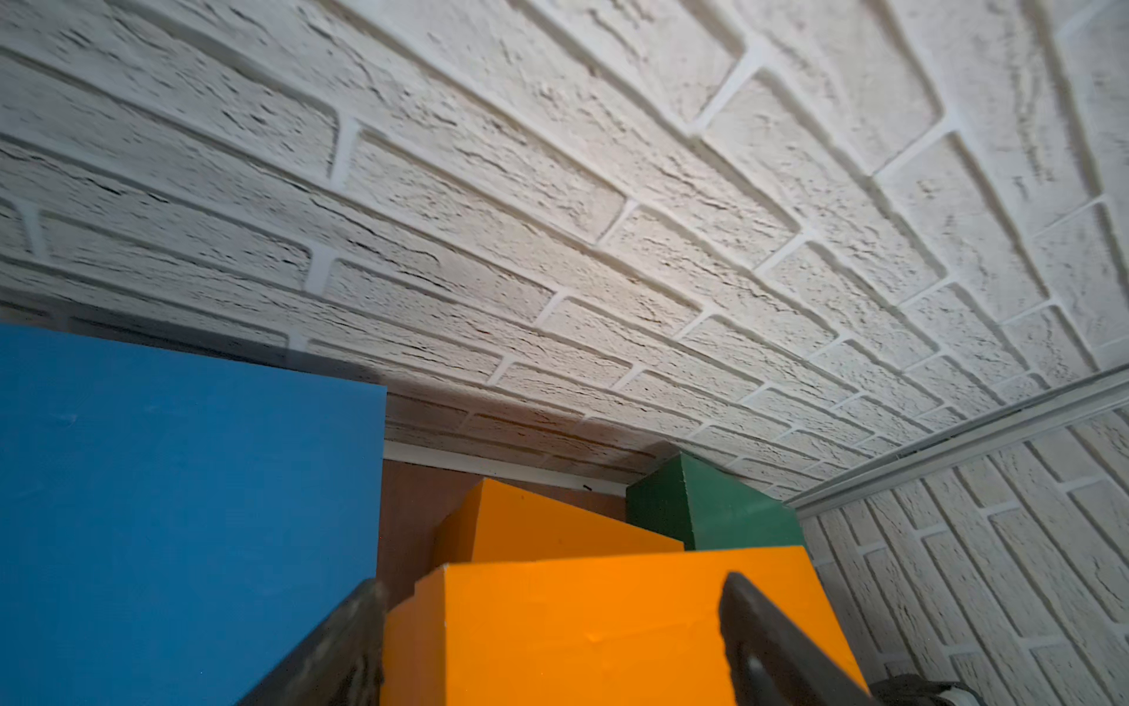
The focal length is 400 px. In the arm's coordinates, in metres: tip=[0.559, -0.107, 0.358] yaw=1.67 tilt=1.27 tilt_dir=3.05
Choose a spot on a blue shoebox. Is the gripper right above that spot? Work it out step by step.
Blue shoebox: at (184, 520)
Where the gripper would land: (356, 682)
Error right in the image ≈ -0.118 m
Error up in the image ≈ 0.065 m
Image right, in the arm's axes = (cos(yaw), sin(yaw)) = (cos(1.67), sin(1.67)) = (-0.099, 0.995)
Image up, in the arm's axes = (-sin(yaw), cos(yaw)) = (-0.995, -0.099)
Move = error right · image right + error up · image up = -0.118 · (-0.099, 0.995) + 0.065 · (-0.995, -0.099) = (-0.053, -0.124) m
New position = tip + move = (0.559, -0.107) + (-0.053, -0.124) = (0.506, -0.231) m
Distance to move = √((-0.053)² + (-0.124)²) = 0.135 m
Lined up (within 0.02 m)? 0.135 ≥ 0.02, so no
